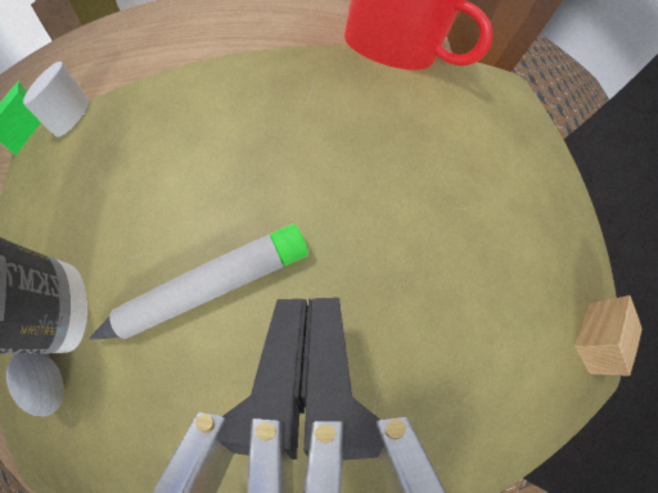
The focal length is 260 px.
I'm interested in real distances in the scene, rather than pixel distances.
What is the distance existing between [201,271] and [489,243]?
160mm

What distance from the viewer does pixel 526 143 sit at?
0.175m

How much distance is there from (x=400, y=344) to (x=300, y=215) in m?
0.084

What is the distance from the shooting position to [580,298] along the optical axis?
0.140m

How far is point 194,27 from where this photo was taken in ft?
0.604

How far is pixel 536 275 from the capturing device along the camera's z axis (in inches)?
5.52

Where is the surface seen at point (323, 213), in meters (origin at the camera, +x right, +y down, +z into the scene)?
(-0.003, -0.017, 0.137)

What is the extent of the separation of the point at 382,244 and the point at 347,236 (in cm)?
1.9

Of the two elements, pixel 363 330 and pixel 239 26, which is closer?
pixel 363 330

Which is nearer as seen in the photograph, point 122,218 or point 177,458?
point 177,458

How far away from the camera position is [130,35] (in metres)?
0.183

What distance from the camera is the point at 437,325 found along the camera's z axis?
12.6 cm

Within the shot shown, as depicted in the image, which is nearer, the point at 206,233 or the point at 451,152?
the point at 206,233

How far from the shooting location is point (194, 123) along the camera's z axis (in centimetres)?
14.7

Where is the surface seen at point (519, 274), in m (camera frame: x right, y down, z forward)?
(0.124, 0.018, 0.139)

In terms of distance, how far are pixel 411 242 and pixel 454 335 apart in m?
0.057

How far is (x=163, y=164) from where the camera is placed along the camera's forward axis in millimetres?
137

